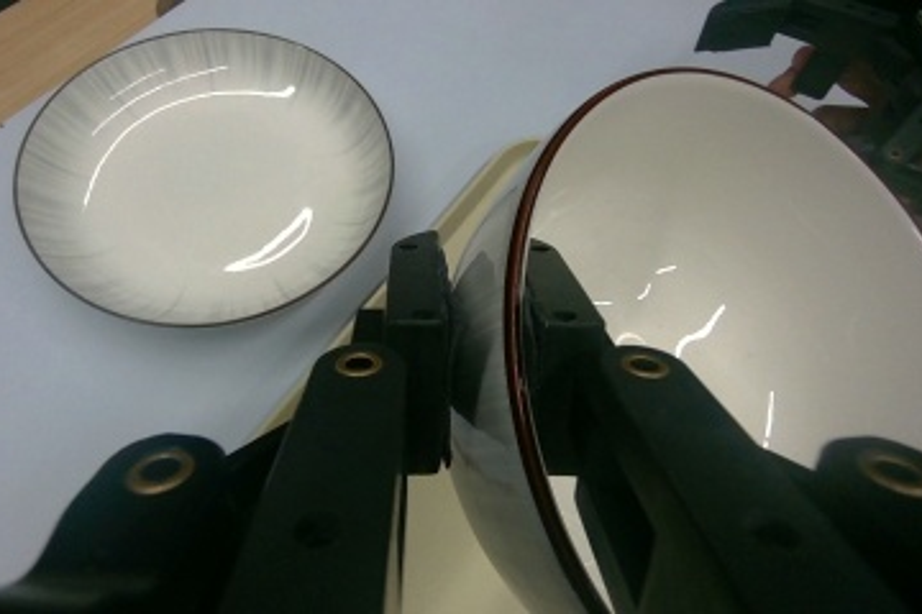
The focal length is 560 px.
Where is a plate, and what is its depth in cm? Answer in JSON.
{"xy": [206, 165], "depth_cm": 30.7}
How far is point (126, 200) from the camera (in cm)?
29.1
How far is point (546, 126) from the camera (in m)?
0.349
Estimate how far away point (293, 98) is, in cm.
32.0
